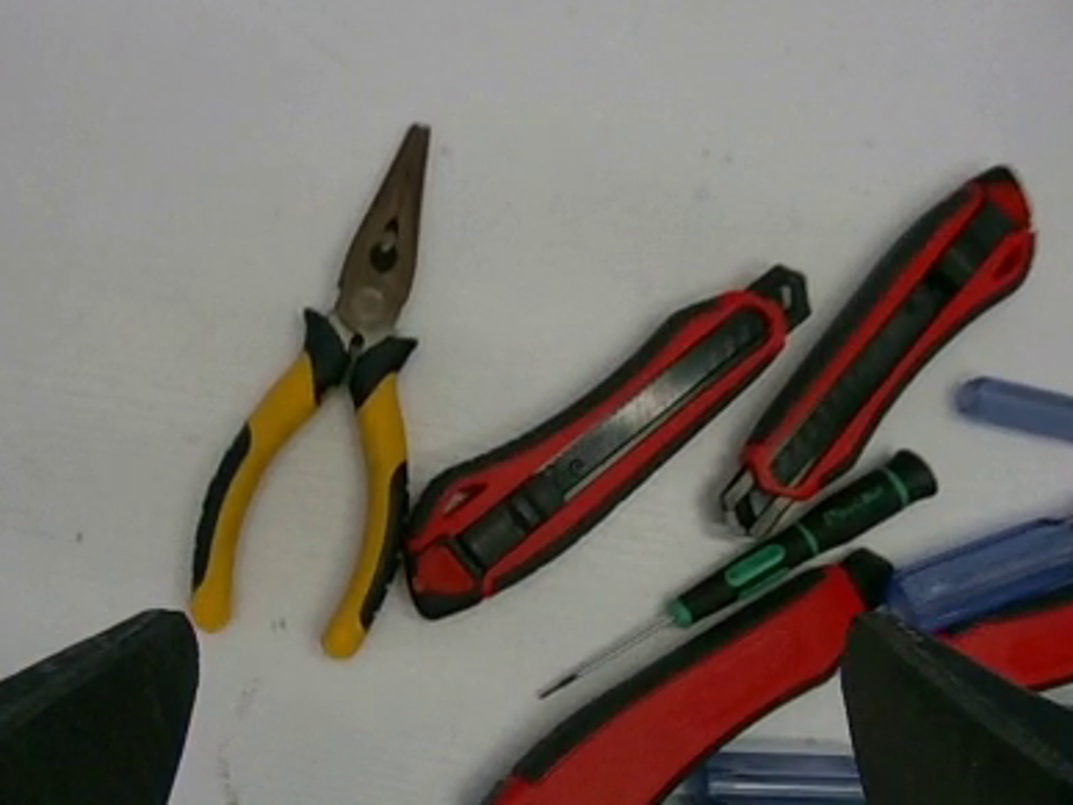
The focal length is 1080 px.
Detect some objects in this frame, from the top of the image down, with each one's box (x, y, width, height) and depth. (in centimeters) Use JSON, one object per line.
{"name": "yellow black pliers", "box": [191, 124, 238, 534], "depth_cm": 31.8}
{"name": "red black utility knife", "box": [722, 166, 312, 371], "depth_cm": 35.6}
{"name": "red black utility knife", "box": [404, 268, 406, 352], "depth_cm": 31.3}
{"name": "green black screwdriver", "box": [539, 451, 398, 246], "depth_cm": 35.0}

